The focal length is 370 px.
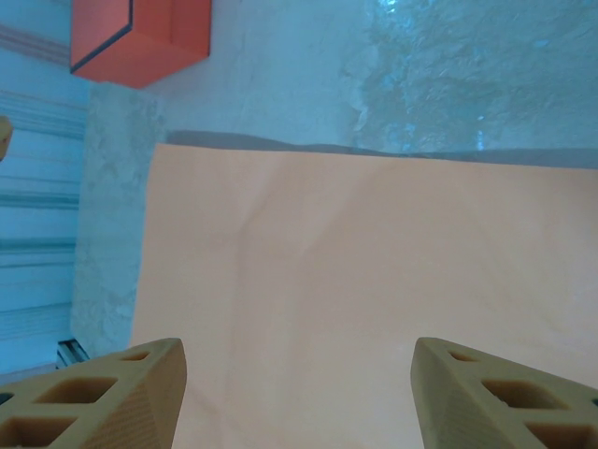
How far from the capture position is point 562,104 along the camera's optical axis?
15.3cm

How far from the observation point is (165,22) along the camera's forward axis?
11.59 inches

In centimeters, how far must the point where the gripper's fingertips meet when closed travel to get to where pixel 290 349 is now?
17.4

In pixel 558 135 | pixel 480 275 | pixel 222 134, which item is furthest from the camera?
pixel 222 134

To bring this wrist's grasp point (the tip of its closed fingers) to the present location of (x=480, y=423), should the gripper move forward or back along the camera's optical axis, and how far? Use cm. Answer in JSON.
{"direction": "back", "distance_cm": 3.3}

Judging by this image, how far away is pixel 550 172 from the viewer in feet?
0.510

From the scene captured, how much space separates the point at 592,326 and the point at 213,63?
0.320 metres

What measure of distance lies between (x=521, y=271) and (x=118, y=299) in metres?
0.452

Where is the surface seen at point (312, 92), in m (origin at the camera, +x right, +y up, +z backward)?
(0.011, 0.087, -0.246)

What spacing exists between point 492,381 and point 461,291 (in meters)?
0.117

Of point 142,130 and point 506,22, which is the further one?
point 142,130

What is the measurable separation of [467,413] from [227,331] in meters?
0.265

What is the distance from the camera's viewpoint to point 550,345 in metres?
0.155

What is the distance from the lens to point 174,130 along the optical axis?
0.371 meters

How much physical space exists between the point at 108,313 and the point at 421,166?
45.5 cm

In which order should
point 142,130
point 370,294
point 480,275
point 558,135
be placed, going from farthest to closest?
1. point 142,130
2. point 370,294
3. point 480,275
4. point 558,135

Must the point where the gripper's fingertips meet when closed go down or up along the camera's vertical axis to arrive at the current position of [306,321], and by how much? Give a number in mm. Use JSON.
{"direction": "down", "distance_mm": 33}

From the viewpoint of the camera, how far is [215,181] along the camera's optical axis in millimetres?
317

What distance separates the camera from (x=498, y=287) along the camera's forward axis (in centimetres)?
16.9

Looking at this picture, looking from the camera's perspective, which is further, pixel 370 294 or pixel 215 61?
pixel 215 61

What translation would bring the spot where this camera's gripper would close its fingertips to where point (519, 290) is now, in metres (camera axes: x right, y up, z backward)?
(0.099, 0.004, -0.069)

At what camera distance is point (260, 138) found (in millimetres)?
282

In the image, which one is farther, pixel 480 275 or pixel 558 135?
pixel 480 275

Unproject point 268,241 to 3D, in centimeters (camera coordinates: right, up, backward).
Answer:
(-2.1, -1.4, -27.4)

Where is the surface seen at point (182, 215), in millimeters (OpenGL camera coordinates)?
(-110, 6, -354)

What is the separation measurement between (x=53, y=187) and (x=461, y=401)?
65.9cm

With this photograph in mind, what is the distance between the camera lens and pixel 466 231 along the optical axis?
0.178 meters
